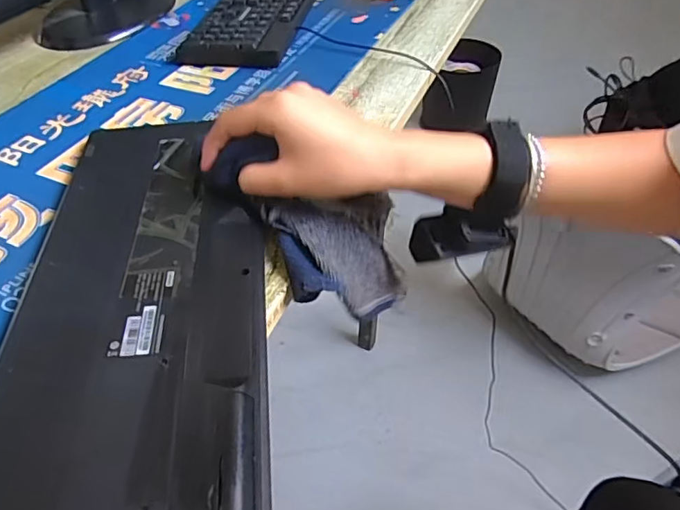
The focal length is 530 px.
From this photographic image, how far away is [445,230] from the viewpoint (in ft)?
1.213

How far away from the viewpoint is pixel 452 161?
0.328 metres

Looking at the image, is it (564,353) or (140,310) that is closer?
(140,310)

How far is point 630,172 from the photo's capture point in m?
0.355

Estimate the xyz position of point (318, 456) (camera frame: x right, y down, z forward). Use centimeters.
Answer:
(-4.4, 36.5, 101.0)

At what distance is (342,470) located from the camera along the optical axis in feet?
3.264

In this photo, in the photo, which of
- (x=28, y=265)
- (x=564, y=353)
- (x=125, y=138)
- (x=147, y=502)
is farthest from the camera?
(x=564, y=353)

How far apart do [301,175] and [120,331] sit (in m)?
0.141

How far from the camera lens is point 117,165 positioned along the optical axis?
41.2cm

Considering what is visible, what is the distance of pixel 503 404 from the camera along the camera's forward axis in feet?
3.507

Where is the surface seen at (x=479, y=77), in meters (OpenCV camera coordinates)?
(0.404, -0.525, 1.576)

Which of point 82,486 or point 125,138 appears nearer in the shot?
point 82,486

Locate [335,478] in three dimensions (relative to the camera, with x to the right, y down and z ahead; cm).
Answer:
(-1.3, 39.0, 98.2)

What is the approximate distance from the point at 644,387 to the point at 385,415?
19.51 inches

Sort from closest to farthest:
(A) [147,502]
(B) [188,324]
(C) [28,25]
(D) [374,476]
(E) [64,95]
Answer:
(A) [147,502], (B) [188,324], (E) [64,95], (C) [28,25], (D) [374,476]

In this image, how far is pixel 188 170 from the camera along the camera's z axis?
40.5 centimetres

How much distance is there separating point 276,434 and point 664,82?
122.5 centimetres

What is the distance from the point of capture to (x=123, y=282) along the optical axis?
0.326 m

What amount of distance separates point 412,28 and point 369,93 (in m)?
0.166

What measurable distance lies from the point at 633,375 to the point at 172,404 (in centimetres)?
107.3

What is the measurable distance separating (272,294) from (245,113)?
0.116 metres

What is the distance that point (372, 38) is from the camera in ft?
1.970

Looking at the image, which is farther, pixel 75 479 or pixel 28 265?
pixel 28 265
